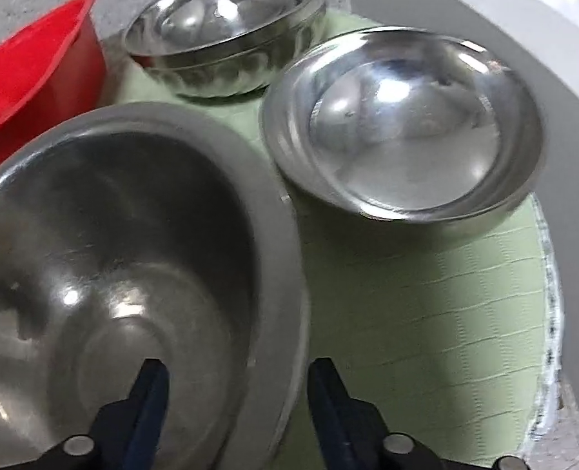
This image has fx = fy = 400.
Is it the case that point (89, 203) is closer to the camera than point (137, 423)?
Answer:
no
Between point (71, 6) and point (209, 183), what's closest to the camera? Reply in plain English.
Answer:
The nearer one is point (209, 183).
What's the depth to point (354, 135)? Reply in plain English.
Answer:
172 millimeters or so.
Camera distance of point (472, 460)? Reply in plain English.
Answer:
I'd say 125 millimeters.
From where this photo was taken, how far away is point (198, 124)? Reply in plain English.
Answer:
About 140 millimeters from the camera.
